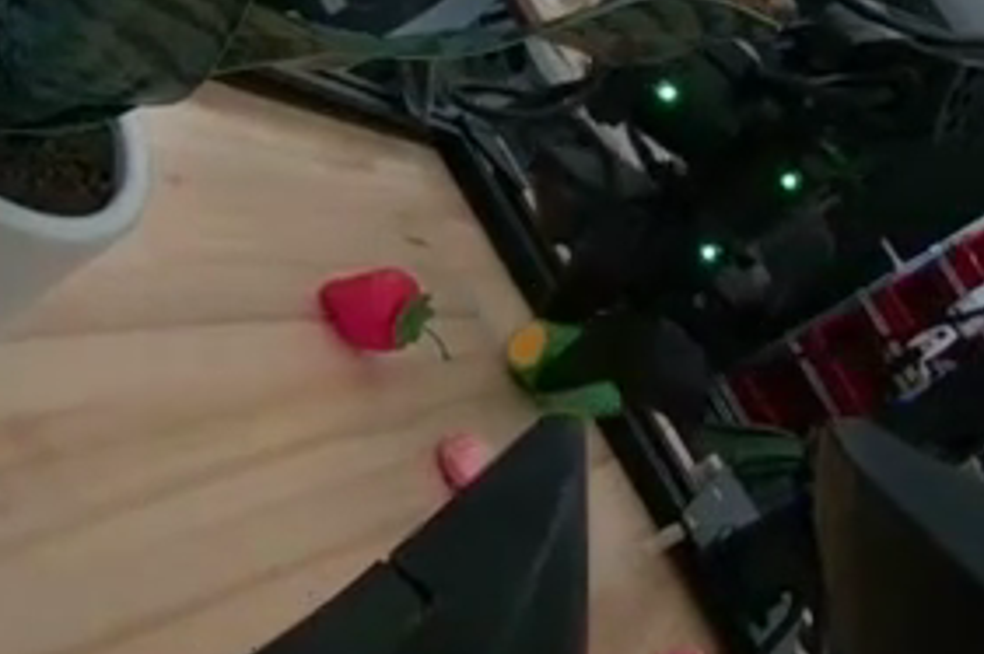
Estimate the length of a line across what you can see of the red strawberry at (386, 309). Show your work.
True size ≈ 4.4 cm
Edges: (332, 322), (427, 300)
Size in the image = √((427 − 332)² + (322 − 300)²) = 98 px
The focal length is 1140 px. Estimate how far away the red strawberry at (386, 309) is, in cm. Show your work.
Depth = focal length × true size / size in the image = 1140 × 4.4 / 98 = 51.2 cm
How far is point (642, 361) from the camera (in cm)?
58.2
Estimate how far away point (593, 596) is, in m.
0.597
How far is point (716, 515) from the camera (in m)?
0.793
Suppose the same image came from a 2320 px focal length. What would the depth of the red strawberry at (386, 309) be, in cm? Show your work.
Depth = focal length × true size / size in the image = 2320 × 4.4 / 98 = 104.2 cm
